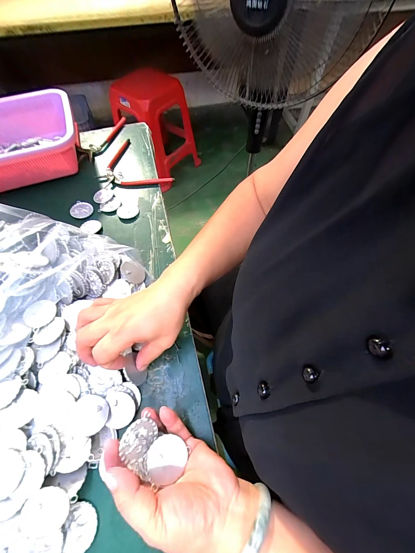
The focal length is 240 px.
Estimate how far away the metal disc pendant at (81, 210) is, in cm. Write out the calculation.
Edges: (69, 210), (93, 210)
Real size across the line of sight ≈ 4.4 cm
Apparent size = 93 - 69 = 24 px
Depth = focal length · real size / apparent size = 240 · 4.4 / 24 = 44.0 cm
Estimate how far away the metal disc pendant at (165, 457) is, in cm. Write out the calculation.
Edges: (164, 434), (164, 487)
Real size across the line of sight ≈ 4.9 cm
Apparent size = 487 - 434 = 53 px
Depth = focal length · real size / apparent size = 240 · 4.9 / 53 = 22.2 cm
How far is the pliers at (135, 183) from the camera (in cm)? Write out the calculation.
Edges: (123, 141), (171, 183)
Real size across the line of sight ≈ 12.6 cm
Apparent size = √((171 - 123)² + (183 - 141)²) = 64 px
Depth = focal length · real size / apparent size = 240 · 12.6 / 64 = 47.2 cm
